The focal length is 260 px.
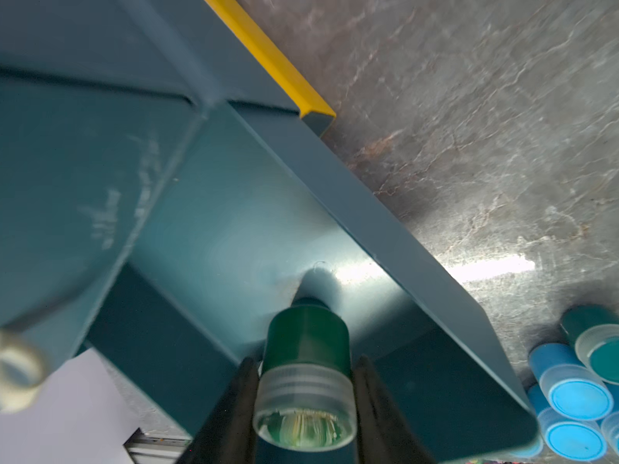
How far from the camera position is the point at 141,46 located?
62 mm

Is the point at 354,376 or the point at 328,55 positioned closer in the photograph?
the point at 354,376

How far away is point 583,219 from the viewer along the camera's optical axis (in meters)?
0.18

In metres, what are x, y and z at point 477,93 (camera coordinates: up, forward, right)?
(0.085, 0.174, 0.110)

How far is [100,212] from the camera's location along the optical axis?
7.0cm

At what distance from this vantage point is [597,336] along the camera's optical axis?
17.1 cm

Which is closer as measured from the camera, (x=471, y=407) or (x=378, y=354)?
(x=471, y=407)

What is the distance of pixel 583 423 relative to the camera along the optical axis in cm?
18.5

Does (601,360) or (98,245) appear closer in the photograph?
(98,245)

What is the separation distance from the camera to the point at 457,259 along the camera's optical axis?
0.688 ft

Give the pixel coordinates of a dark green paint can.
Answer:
(304, 354)

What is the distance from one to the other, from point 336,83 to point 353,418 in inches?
7.82

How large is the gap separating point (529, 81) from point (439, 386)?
0.577 ft

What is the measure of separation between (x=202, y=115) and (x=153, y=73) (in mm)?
15

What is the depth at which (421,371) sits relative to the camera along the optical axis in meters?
0.15

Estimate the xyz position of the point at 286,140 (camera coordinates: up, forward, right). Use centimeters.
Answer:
(3.3, 9.8, -0.9)

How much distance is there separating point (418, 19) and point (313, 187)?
159 millimetres

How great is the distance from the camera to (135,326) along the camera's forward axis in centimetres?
18.2
